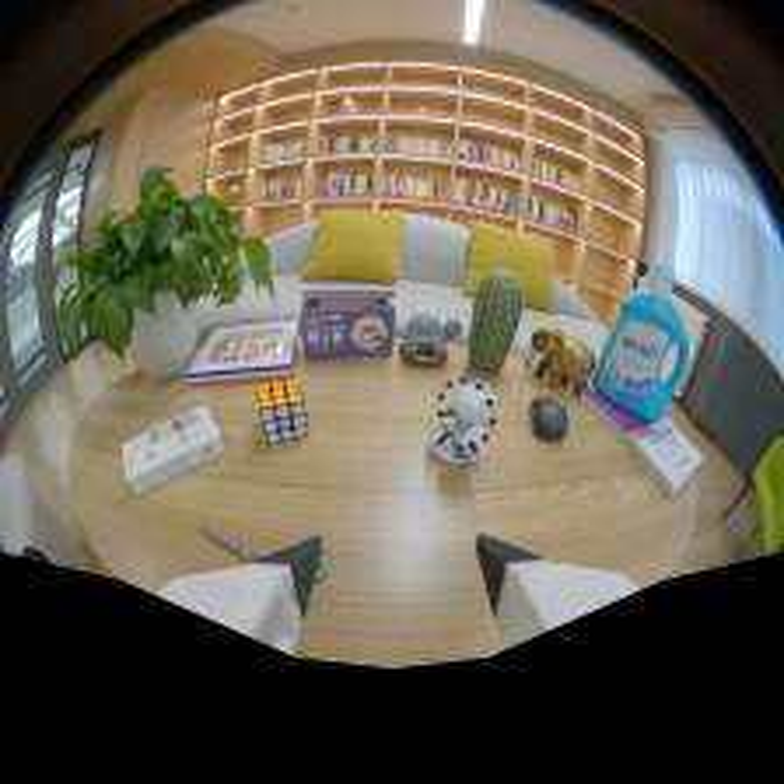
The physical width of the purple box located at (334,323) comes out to 0.159 meters.
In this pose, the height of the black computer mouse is 0.034 meters.
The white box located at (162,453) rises 0.026 meters from the work surface.
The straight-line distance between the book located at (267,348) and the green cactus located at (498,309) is 0.399 meters.
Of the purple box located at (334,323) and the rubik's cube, the purple box is taller.
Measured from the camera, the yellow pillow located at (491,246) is 1.146 meters away.
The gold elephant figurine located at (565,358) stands 0.096 meters high.
